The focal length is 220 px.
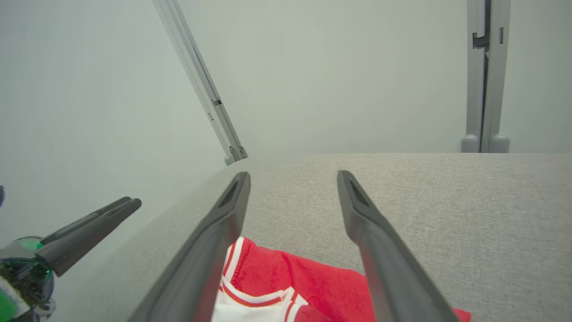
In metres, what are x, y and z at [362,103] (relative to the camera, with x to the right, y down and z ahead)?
(0.257, -0.187, 0.734)

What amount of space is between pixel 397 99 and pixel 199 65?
2.765ft

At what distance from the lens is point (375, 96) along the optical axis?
0.699m

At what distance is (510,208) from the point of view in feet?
0.729

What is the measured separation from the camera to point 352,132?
80.8 cm

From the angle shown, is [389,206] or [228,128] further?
[228,128]

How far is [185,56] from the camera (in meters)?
0.935

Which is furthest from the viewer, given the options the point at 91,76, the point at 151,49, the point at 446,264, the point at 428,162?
the point at 151,49

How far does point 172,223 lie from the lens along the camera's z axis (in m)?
0.448

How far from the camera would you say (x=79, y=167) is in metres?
0.622

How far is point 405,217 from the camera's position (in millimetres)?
257

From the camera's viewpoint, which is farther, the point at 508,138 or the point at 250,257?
the point at 508,138

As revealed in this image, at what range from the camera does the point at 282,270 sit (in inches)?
8.75

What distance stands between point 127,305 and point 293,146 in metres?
0.802

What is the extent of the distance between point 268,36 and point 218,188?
0.592 meters

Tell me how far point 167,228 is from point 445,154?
0.525 meters

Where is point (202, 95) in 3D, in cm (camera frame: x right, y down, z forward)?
(-38.2, -29.7, 101.2)

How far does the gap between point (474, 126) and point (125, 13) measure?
1151 mm

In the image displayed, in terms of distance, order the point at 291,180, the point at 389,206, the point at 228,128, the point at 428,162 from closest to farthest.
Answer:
1. the point at 389,206
2. the point at 428,162
3. the point at 291,180
4. the point at 228,128

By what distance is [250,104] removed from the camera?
102.3 centimetres

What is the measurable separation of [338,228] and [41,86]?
2.649 feet

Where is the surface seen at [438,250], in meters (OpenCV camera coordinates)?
(0.149, 0.089, 0.210)

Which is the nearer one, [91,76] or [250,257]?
[250,257]
